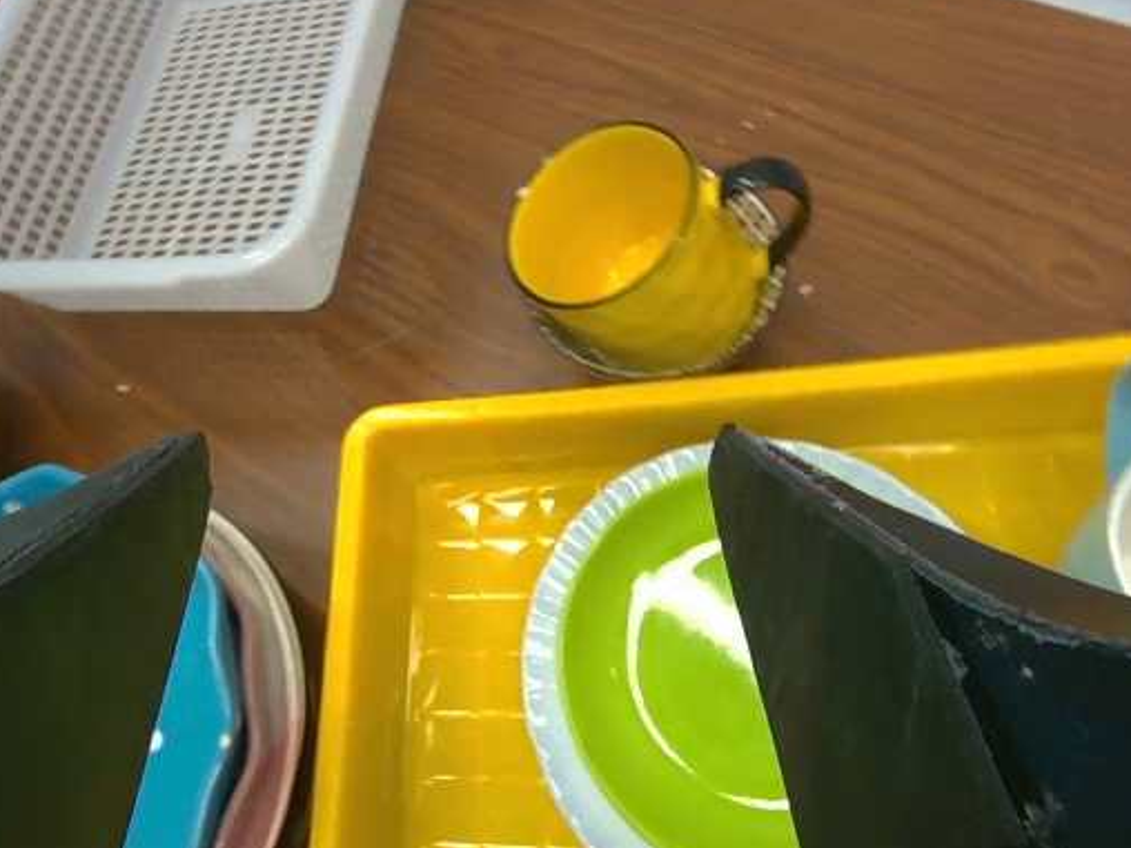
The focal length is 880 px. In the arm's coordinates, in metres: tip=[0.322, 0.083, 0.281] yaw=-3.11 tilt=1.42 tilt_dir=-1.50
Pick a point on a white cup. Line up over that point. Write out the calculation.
White cup: at (1112, 553)
Going straight down, the gripper lands at: (599, 679)
Error right in the picture ≈ 0.161 m
Error up in the picture ≈ 0.018 m
Picture right, in the arm's axes = (cos(yaw), sin(yaw)) = (cos(-3.11), sin(-3.11)) = (-1.000, -0.032)
Picture up, in the arm's axes = (-sin(yaw), cos(yaw)) = (0.032, -1.000)
Move = error right * picture right + error up * picture up = 0.161 * (-1.000, -0.032) + 0.018 * (0.032, -1.000) = (-0.160, -0.023) m
Target = tip + move = (0.322, 0.083) + (-0.160, -0.023) = (0.162, 0.060) m
Distance to move = sqrt((-0.160)^2 + (-0.023)^2) = 0.162 m
Lined up to begin with (within 0.02 m)? 0.162 >= 0.02, so no
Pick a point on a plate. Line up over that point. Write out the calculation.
Plate: at (648, 724)
Going straight down, the gripper lands at: (599, 679)
Error right in the picture ≈ 0.018 m
Error up in the picture ≈ -0.016 m
Picture right, in the arm's axes = (cos(yaw), sin(yaw)) = (cos(-3.11), sin(-3.11)) = (-1.000, -0.032)
Picture up, in the arm's axes = (-sin(yaw), cos(yaw)) = (0.032, -1.000)
Move = error right * picture right + error up * picture up = 0.018 * (-1.000, -0.032) + (-0.016) * (0.032, -1.000) = (-0.019, 0.015) m
Target = tip + move = (0.322, 0.083) + (-0.019, 0.015) = (0.303, 0.098) m
Distance to move = sqrt((-0.019)^2 + 0.015^2) = 0.024 m
Lined up to begin with (within 0.02 m)? 0.024 >= 0.02, so no
